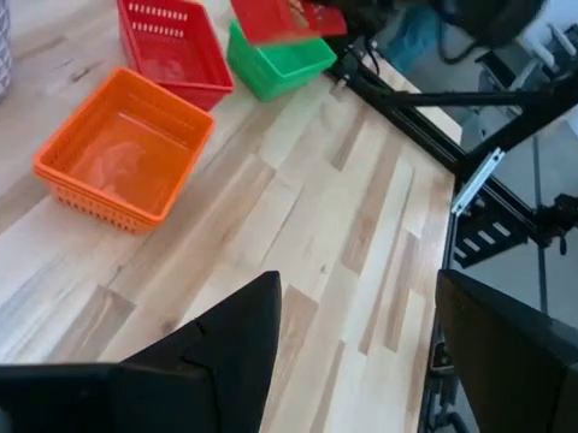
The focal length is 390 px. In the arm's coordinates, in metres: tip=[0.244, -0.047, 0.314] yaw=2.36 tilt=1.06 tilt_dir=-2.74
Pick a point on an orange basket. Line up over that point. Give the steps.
Orange basket: pixel (117, 158)
Going straight down, the gripper lands at: (124, 415)
Error right in the picture ≈ -0.077 m
Error up in the picture ≈ 0.255 m
Picture right, in the arm's axes = (cos(yaw), sin(yaw)) = (cos(2.36), sin(2.36)) = (-0.710, 0.704)
Picture up, in the arm's axes = (-sin(yaw), cos(yaw)) = (-0.704, -0.710)
Move = error right × picture right + error up × picture up = -0.077 × (-0.710, 0.704) + 0.255 × (-0.704, -0.710) = (-0.125, -0.235) m
Target = tip + move = (0.244, -0.047) + (-0.125, -0.235) = (0.119, -0.282) m
Distance to move = √((-0.125)² + (-0.235)²) = 0.266 m
Already lined up (within 0.02 m)? 0.266 ≥ 0.02, so no
